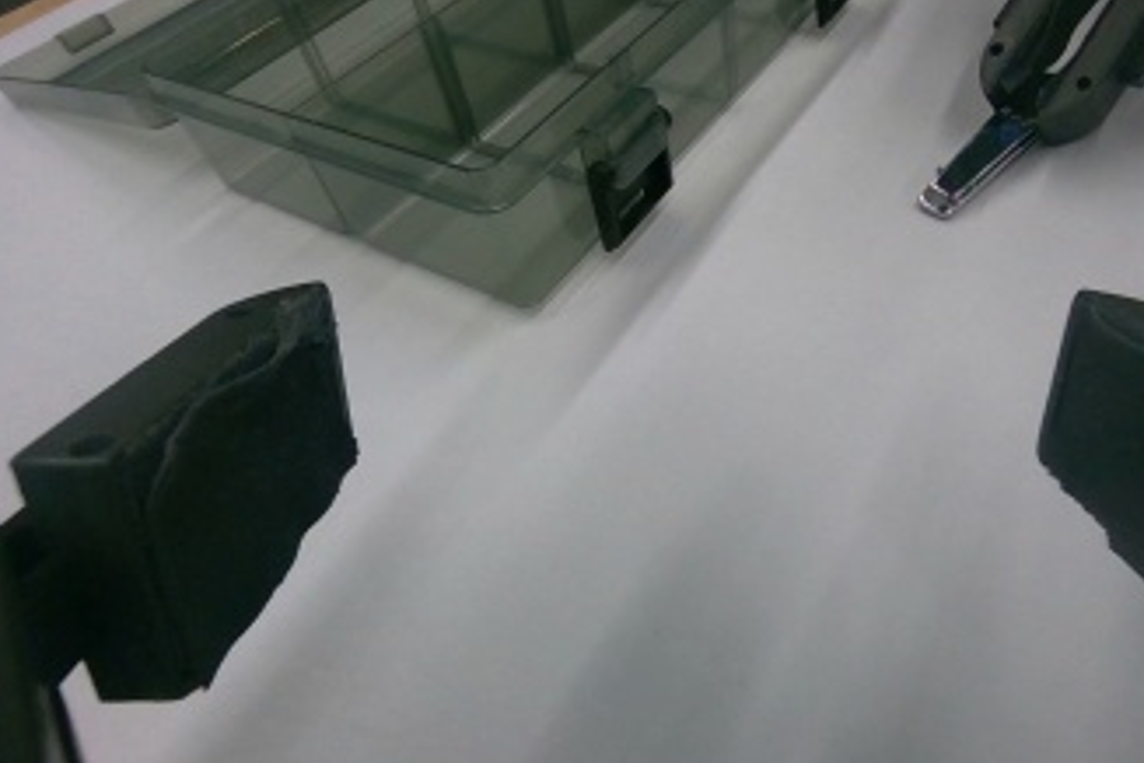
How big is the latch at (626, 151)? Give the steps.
Physical size ≈ 3.3 cm
Edge pixels: (626, 92), (626, 236)
Size in pixels = 236 - 92 = 144 px
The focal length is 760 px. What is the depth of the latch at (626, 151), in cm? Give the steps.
Distance = focal length × physical size / size in pixels = 760 × 3.3 / 144 = 17.4 cm
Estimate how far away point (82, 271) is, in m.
0.218
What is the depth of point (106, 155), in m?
0.259
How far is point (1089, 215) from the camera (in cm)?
17.8
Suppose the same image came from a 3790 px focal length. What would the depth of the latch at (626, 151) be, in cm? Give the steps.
Distance = focal length × physical size / size in pixels = 3790 × 3.3 / 144 = 86.9 cm
